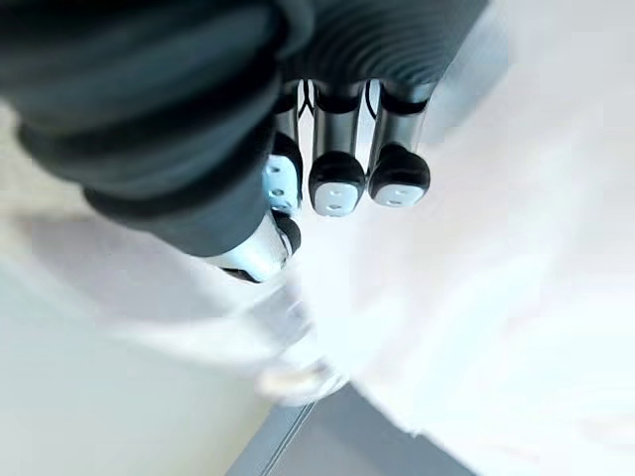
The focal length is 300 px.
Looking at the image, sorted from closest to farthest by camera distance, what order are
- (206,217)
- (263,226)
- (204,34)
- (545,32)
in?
(204,34) → (206,217) → (263,226) → (545,32)

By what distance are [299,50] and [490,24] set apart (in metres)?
0.140

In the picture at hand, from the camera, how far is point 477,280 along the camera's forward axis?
242mm

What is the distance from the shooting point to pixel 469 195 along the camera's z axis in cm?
20.9

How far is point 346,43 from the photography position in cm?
6.0

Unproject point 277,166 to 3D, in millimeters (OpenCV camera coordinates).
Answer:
(-11, -28, 100)

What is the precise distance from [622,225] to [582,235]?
20 millimetres

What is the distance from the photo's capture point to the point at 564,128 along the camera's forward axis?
0.167 metres

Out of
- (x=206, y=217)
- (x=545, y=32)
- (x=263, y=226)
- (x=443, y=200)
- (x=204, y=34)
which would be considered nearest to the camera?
(x=204, y=34)

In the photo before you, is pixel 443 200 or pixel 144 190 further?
pixel 443 200

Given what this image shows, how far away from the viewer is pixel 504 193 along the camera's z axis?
0.663 ft

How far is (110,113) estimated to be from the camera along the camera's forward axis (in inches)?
1.67

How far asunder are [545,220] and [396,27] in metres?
0.206

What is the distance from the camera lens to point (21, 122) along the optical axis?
4.7cm

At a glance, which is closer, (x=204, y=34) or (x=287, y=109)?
(x=204, y=34)

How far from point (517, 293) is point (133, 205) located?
268 mm

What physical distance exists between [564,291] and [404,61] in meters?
0.237

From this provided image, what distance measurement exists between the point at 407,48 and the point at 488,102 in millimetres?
137

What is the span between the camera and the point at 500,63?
15.5 cm

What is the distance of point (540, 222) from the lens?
0.674ft

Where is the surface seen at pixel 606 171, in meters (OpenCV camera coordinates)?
(0.173, -0.046, 0.172)

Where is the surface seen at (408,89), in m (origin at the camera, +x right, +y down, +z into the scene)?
(0.029, -0.048, 0.089)
